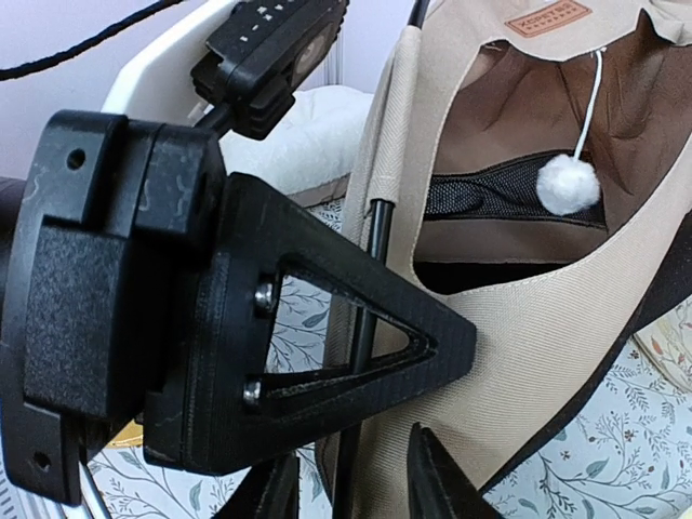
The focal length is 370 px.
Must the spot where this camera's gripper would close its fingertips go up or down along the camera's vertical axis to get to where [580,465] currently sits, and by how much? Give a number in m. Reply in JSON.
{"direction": "down", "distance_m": 0.144}

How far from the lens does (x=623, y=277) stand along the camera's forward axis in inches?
4.71

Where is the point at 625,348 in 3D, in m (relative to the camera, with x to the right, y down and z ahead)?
(0.342, 0.112, 0.354)

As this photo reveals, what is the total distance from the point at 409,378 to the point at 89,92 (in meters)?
0.646

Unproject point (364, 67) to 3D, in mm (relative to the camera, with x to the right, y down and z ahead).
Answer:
(38, -413, 730)

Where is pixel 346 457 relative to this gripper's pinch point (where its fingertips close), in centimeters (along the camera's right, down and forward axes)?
(-0.2, 0.5, 0.2)

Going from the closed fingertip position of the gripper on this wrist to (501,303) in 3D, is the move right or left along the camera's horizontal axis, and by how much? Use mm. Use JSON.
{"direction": "right", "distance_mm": 49}

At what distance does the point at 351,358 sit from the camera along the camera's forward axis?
96 mm

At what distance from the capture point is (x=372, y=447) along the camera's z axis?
11.0 cm

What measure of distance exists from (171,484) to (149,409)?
0.911 ft

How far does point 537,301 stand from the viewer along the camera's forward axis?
115 millimetres

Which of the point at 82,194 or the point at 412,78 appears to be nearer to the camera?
the point at 82,194

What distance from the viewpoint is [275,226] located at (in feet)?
0.242

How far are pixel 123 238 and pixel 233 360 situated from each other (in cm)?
3.3

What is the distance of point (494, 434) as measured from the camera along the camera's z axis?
0.111 metres

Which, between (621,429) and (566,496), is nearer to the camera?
(566,496)

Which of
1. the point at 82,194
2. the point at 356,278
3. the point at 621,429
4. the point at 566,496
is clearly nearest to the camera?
the point at 82,194

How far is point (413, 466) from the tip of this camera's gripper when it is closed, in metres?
0.018

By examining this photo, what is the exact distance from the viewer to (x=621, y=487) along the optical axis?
237 mm

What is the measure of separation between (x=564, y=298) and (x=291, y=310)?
0.321 meters

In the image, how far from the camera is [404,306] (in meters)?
0.092

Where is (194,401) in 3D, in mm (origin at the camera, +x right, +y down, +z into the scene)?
(-30, 28, 64)

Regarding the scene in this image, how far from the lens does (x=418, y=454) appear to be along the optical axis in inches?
3.25

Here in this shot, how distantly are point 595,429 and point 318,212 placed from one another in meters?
0.452

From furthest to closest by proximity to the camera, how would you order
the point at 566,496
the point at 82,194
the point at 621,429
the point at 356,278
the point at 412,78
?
1. the point at 621,429
2. the point at 566,496
3. the point at 412,78
4. the point at 356,278
5. the point at 82,194

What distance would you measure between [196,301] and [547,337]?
11.3cm

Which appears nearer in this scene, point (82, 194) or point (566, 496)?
point (82, 194)
